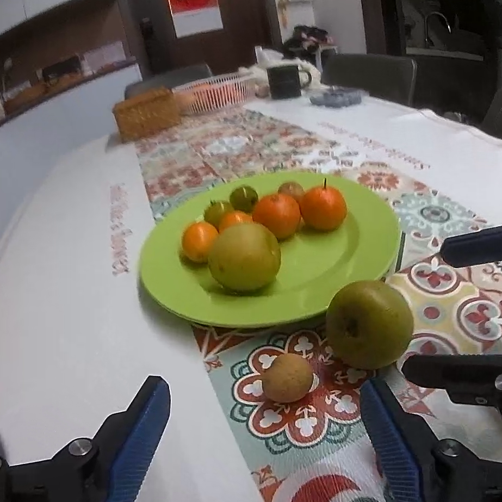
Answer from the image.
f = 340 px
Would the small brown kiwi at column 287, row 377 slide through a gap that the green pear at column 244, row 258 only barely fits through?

Yes.

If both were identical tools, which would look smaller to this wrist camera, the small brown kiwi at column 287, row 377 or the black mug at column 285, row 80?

The black mug.

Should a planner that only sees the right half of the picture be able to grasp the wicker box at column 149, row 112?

No.

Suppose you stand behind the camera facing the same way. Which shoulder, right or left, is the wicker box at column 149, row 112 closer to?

Left.

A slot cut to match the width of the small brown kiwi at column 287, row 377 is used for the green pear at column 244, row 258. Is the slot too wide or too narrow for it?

Too narrow.

